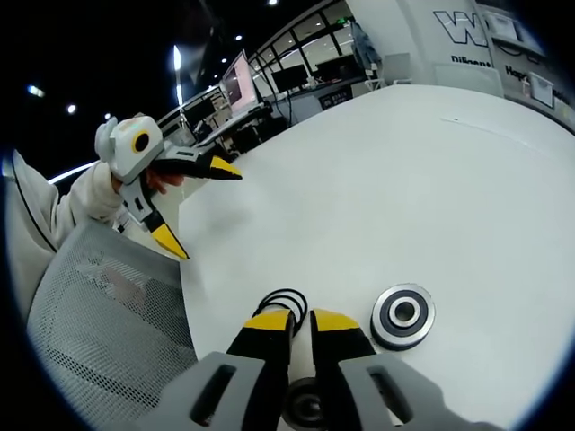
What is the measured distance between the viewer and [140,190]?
0.17 m

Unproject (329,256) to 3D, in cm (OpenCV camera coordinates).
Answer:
(2.9, 3.3, 16.9)

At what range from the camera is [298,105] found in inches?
79.36

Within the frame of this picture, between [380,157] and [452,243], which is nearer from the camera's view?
[452,243]

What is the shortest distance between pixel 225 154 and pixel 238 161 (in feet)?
11.89

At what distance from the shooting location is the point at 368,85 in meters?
1.79

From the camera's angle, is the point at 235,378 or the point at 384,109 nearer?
the point at 235,378

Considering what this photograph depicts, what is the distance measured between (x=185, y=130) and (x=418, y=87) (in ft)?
19.82

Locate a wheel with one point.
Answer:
(403, 316)

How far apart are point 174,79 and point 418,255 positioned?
522.8 cm

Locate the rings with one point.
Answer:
[280,301]

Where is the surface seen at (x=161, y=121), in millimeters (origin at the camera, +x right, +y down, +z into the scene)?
(-4212, -3069, 4191)

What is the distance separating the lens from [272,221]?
241 millimetres

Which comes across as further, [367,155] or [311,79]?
[311,79]

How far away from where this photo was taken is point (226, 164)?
0.791 feet

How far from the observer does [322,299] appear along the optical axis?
14.1 centimetres

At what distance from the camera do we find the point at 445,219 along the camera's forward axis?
5.48 inches

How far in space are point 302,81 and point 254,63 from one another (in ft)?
10.67

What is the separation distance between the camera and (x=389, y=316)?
0.305 ft
